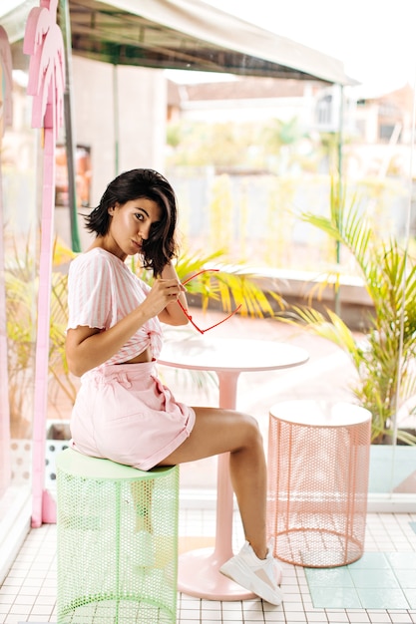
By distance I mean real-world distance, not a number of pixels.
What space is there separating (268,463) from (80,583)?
87 centimetres

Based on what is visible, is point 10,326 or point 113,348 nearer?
point 113,348

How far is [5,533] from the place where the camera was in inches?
111

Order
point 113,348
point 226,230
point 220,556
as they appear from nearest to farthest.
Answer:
1. point 113,348
2. point 220,556
3. point 226,230

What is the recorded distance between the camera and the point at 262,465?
8.03 feet

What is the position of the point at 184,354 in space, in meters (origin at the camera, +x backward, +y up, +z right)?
(-2.59, -0.14, -0.08)

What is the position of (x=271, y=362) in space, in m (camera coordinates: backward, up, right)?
(-2.51, -0.16, 0.20)

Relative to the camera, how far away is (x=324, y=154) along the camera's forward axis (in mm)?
3182

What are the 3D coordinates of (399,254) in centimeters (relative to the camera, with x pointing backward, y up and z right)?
(-322, 23, 78)

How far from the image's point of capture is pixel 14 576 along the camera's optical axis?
2680 millimetres

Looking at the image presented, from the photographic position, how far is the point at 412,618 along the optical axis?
247 centimetres

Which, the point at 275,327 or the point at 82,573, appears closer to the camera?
the point at 82,573

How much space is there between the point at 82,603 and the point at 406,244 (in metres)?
1.84

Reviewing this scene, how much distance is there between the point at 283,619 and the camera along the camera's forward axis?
2449mm

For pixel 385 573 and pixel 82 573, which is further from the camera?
pixel 385 573

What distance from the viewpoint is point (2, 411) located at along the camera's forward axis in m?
2.70

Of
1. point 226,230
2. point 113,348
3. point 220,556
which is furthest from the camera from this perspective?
point 226,230

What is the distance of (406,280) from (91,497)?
1626 mm

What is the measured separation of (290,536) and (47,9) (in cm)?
208

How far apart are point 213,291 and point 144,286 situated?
90cm

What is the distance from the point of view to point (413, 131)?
10.4ft

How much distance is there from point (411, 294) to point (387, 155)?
1.88 feet

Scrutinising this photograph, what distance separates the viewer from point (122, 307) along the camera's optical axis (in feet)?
7.24
